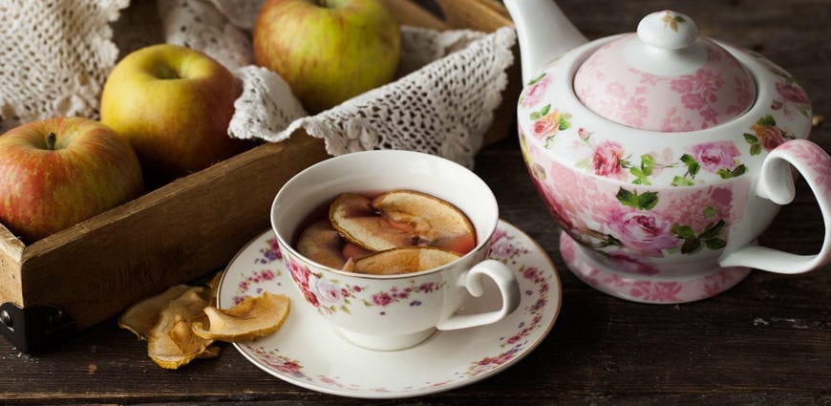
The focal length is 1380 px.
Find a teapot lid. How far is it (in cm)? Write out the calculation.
Pixel: (664, 77)
Opposite edges: (576, 74), (754, 85)
Apparent size = sqrt((754 - 576)^2 + (85 - 74)^2) = 178 px
True size: about 8.0 cm
Depth = focal length * true size / apparent size = 1380 * 8.0 / 178 = 62.0 cm
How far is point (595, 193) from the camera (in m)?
0.611
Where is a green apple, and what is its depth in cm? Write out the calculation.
Pixel: (172, 109)
Opposite edges: (117, 65), (231, 155)
Apparent size = sqrt((231 - 117)^2 + (155 - 65)^2) = 145 px
True size: about 7.5 cm
Depth = focal length * true size / apparent size = 1380 * 7.5 / 145 = 71.4 cm
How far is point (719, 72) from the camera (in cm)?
61.7
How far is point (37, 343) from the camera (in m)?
0.628
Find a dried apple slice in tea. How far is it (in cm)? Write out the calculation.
Pixel: (404, 261)
Opposite edges: (352, 268), (458, 254)
Apparent size = sqrt((458 - 352)^2 + (268 - 254)^2) = 107 px
True size: about 4.6 cm
Depth = focal length * true size / apparent size = 1380 * 4.6 / 107 = 59.3 cm
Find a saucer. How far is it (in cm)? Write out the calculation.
Pixel: (403, 367)
Opposite edges: (234, 344), (552, 324)
Apparent size = sqrt((552 - 234)^2 + (344 - 324)^2) = 319 px
True size: about 14.2 cm
Depth = focal length * true size / apparent size = 1380 * 14.2 / 319 = 61.4 cm
